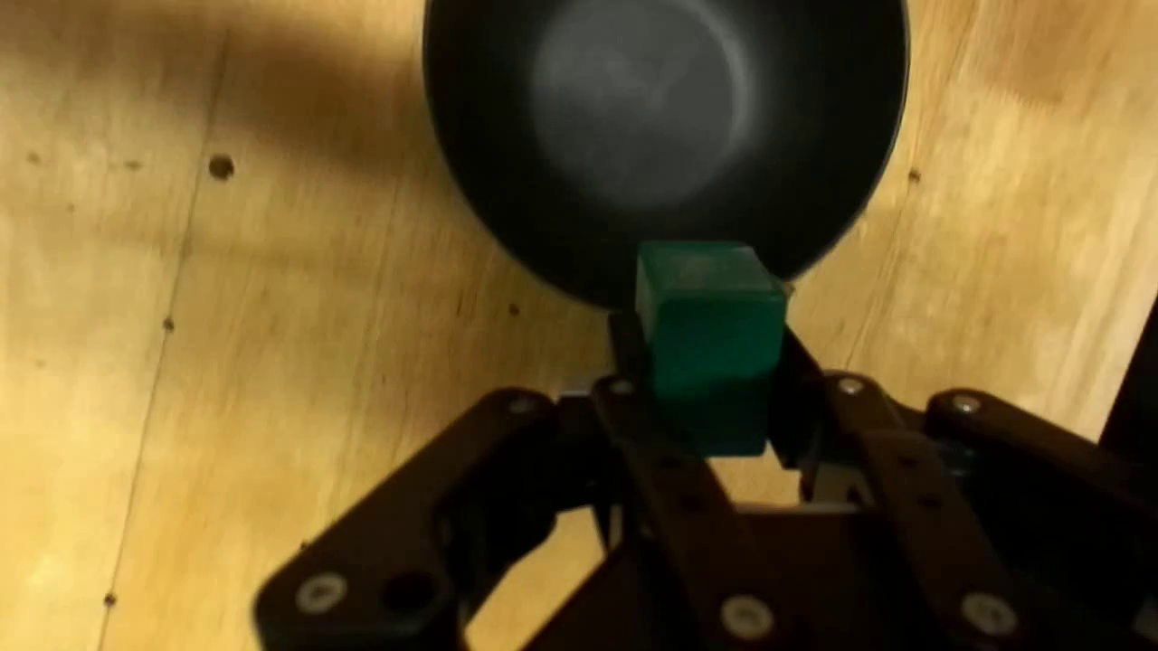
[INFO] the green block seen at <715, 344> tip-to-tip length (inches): 2.0
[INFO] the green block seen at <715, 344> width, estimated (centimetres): 2.8
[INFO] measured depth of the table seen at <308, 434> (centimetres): 29.2
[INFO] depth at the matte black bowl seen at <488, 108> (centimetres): 26.8
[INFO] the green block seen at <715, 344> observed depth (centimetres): 13.8
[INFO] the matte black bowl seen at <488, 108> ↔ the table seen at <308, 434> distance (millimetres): 161
